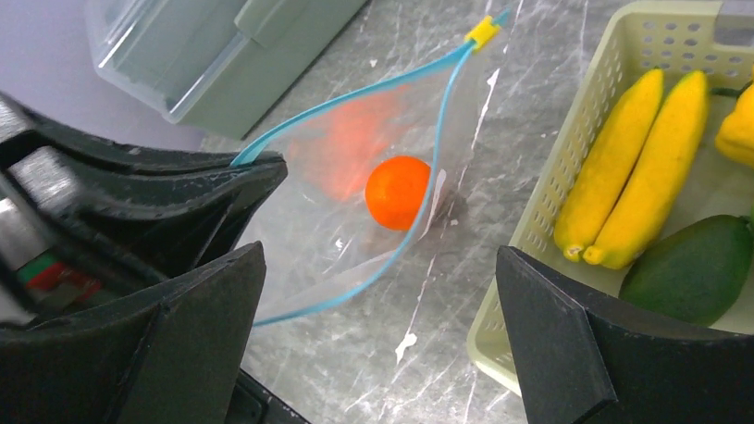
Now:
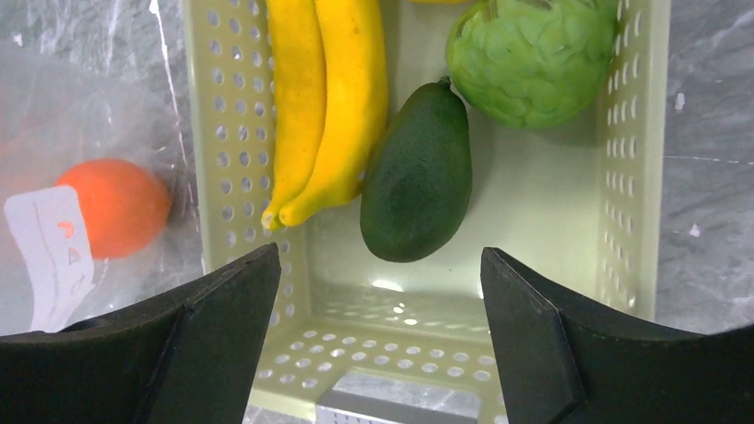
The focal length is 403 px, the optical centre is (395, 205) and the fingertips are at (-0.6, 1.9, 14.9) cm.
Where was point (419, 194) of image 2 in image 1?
[699, 287]
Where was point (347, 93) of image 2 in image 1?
[650, 195]
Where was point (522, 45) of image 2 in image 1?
out of view
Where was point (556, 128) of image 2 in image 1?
out of view
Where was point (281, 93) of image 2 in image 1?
[590, 173]
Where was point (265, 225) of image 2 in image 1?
[568, 253]
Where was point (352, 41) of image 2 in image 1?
[672, 164]
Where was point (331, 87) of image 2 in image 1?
[632, 185]
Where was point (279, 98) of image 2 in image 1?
[587, 176]
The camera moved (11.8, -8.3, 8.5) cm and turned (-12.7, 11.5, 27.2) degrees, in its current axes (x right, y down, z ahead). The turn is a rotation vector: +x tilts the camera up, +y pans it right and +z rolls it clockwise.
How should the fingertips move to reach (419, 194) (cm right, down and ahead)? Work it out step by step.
Match in image 1: (699, 287)
Lens distortion: small
Without the rotation = (699, 287) rotated by (12.7, -11.5, -27.2) degrees = (577, 81)
Shift in x = 577 - 419 = 158 px
Pixels from centre = 577 - 395 = 182 px
Depth = (focal length * move right - pixels from centre * move ahead) / shift = (403 * 11.8 - 182 * 8.5) / 158 = (4755.4 - 1547) / 158 = 3208.4 / 158 = 20.3 cm
Right of the camera = (x - centre x) * depth / focal length = (419 - 395) * 20.3 / 403 = 1.2 cm
Down from the camera = (y - centre y) * depth / focal length = (194 - 205) * 20.3 / 403 = -0.6 cm
Offset = (right, down, depth) - fingertips = (1.2, -0.6, 20.3) - (-0.6, 1.9, 14.9) = (1.8, -2.5, 5.4) cm
Between the fingers? no
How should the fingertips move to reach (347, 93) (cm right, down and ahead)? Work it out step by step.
Match in image 1: (650, 195)
Lens distortion: small
Without the rotation = (650, 195) rotated by (12.7, -11.5, -27.2) degrees = (511, 17)
Shift in x = 511 - 347 = 164 px
Pixels from centre = 511 - 395 = 116 px
Depth = (focal length * move right - pixels from centre * move ahead) / shift = (403 * 11.8 - 116 * 8.5) / 164 = (4755.4 - 986) / 164 = 3769.4 / 164 = 23.0 cm
Right of the camera = (x - centre x) * depth / focal length = (347 - 395) * 23.0 / 403 = -2.7 cm
Down from the camera = (y - centre y) * depth / focal length = (93 - 205) * 23.0 / 403 = -6.4 cm
Offset = (right, down, depth) - fingertips = (-2.7, -6.4, 23.0) - (-0.6, 1.9, 14.9) = (-2.1, -8.3, 8.1) cm
Between the fingers? no
